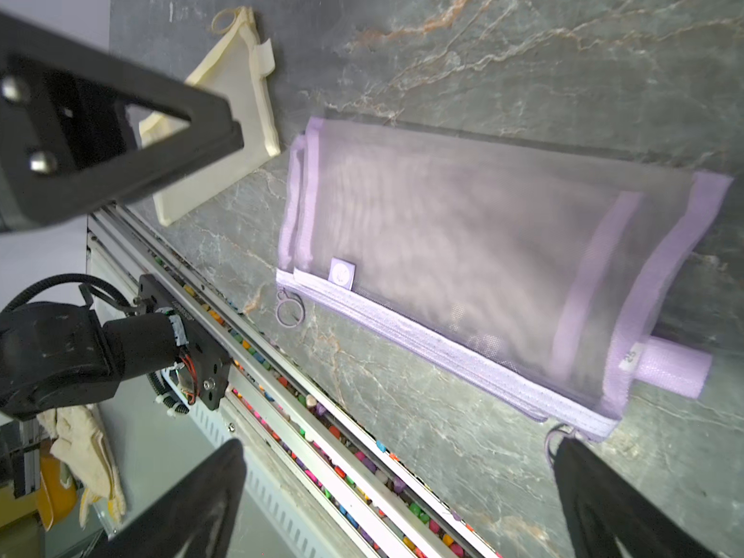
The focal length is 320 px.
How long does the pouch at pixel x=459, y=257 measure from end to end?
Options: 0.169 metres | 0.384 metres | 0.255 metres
0.255 metres
